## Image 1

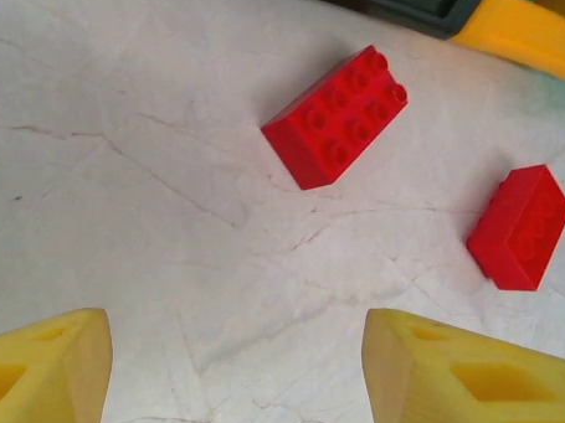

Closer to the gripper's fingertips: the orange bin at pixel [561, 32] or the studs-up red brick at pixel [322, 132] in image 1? The studs-up red brick.
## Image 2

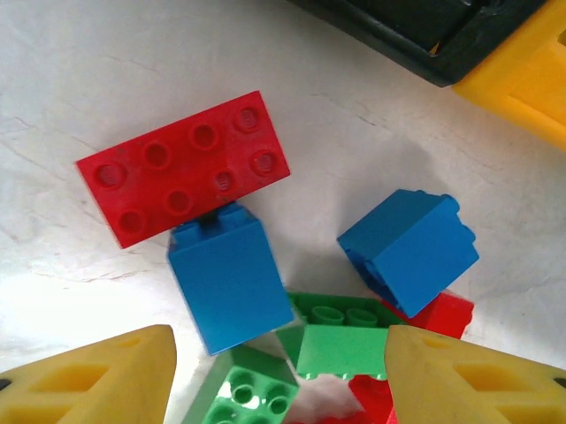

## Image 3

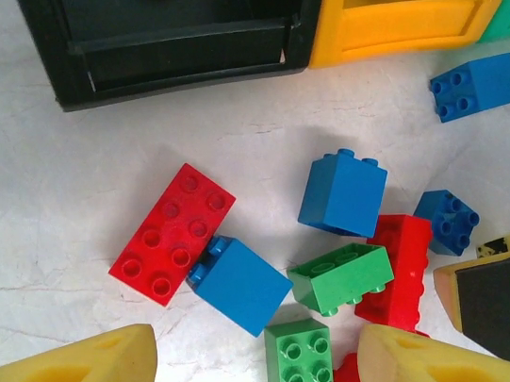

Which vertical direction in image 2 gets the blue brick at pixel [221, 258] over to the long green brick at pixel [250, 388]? Down.
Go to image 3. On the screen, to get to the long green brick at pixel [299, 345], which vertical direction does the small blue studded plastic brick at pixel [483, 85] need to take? Down.
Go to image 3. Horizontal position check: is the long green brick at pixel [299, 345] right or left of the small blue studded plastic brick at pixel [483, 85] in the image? Left.
